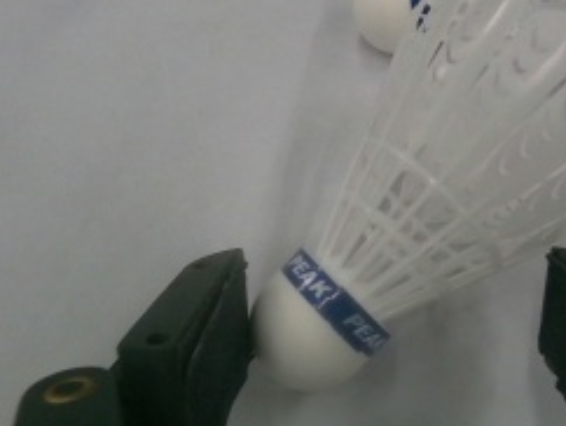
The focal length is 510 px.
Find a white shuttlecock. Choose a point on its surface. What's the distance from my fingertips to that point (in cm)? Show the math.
Where the fingertips would meet: at (390, 286), depth ≈ 11.4 cm
White shuttlecock: at (513, 150), depth ≈ 7.2 cm
Ahead = object depth − fingertip depth = 7.2 − 11.4 = -4.2 cm
Right of the fingertips ≈ 1.4 cm
Down from the fingertips ≈ -2.2 cm
Total distance = √(ahead² + right² + down²) = √((-4.2)² + 1.4² + (-2.2)²) = 4.9 cm
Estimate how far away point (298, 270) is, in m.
0.09
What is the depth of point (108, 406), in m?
0.06
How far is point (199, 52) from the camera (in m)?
0.15
